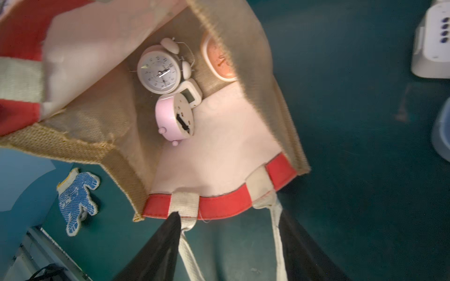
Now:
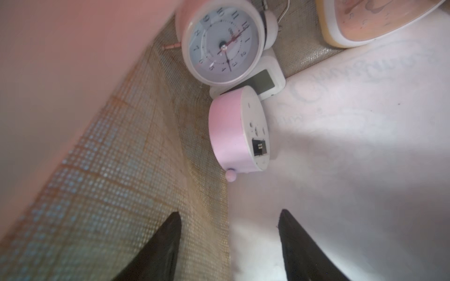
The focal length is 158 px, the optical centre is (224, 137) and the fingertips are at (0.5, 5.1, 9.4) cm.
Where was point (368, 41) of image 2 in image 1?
[233, 78]
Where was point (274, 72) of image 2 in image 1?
[192, 90]
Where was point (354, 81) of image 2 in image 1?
[232, 98]
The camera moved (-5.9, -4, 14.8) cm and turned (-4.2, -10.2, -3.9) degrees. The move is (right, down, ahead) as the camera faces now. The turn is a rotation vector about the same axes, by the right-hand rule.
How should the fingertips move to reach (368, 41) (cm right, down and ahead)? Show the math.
In image 1: (233, 78)
Lens distortion: small
Corrected for the turn = (233, 78) rotated by (4.2, 10.2, 3.9) degrees = (267, 64)
Shift in x = 267 - 368 = -101 px
Pixels from centre = 267 - 224 = 43 px
Depth = (focal length * move right - pixels from centre * move ahead) / shift = (158 * (-5.9) - 43 * 14.8) / (-101) = (-932.2 - 636.4) / (-101) = -1568.6 / (-101) = 15.5 cm
Right of the camera ≈ 14.2 cm
Down from the camera ≈ -8.8 cm
From the fingertips = (right, down, depth) - fingertips = (14.2, -8.8, 15.5) - (0.5, 5.1, 9.4) = (13.7, -13.9, 6.1) cm
Between the fingers? no
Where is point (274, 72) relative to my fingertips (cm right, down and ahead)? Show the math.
In image 1: (192, 90)
Lens distortion: small
Corrected for the turn = (192, 90) rotated by (4.2, 10.2, 3.9) degrees = (224, 77)
Shift in x = 224 - 274 = -50 px
Pixels from centre = 224 - 224 = 0 px
Depth = (focal length * move right - pixels from centre * move ahead) / shift = (158 * (-5.9) - 0 * 14.8) / (-50) = (-932.2 - 0) / (-50) = -932.2 / (-50) = 18.6 cm
Right of the camera ≈ 5.9 cm
Down from the camera ≈ -7.1 cm
From the fingertips = (right, down, depth) - fingertips = (5.9, -7.1, 18.6) - (0.5, 5.1, 9.4) = (5.4, -12.2, 9.2) cm
Between the fingers? no
